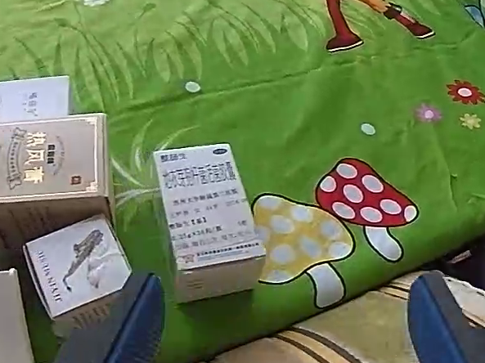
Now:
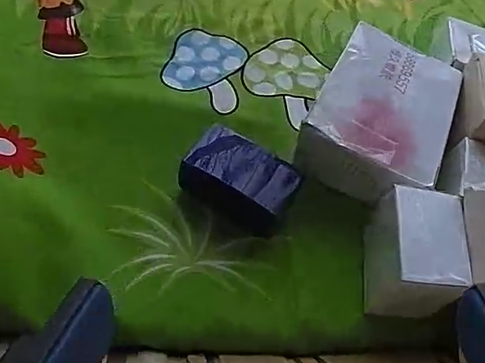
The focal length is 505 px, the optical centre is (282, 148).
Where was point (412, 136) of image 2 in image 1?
out of view
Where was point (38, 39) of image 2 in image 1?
out of view
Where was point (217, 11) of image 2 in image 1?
out of view
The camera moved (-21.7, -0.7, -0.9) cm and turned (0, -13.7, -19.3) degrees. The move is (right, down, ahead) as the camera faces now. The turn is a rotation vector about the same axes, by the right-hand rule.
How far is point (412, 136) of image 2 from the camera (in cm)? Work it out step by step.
Match in image 1: out of view, so can't triangulate
Estimated depth ≈ 22.9 cm
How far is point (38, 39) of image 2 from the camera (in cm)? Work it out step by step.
Match in image 1: out of view, so can't triangulate
Estimated depth ≈ 25.8 cm
